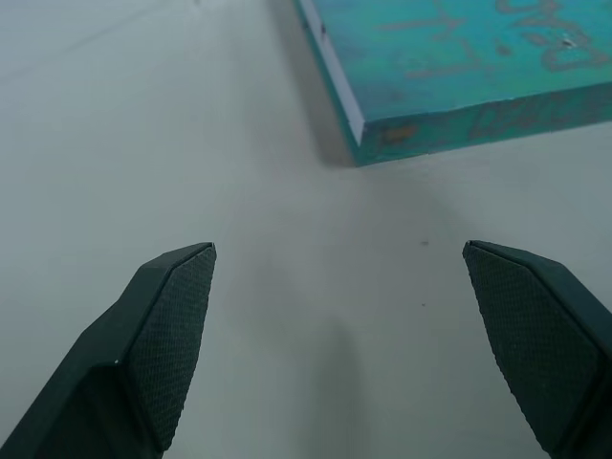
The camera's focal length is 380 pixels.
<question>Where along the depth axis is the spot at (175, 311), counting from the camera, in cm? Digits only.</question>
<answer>7.4</answer>
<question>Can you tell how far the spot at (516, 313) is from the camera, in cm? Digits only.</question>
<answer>7.7</answer>
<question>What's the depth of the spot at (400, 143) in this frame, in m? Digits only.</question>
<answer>0.168</answer>
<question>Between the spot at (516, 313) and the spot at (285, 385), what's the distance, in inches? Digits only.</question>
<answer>2.8</answer>
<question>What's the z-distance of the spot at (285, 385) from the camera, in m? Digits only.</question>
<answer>0.118</answer>
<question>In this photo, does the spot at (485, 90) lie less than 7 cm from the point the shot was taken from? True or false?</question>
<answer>False.</answer>
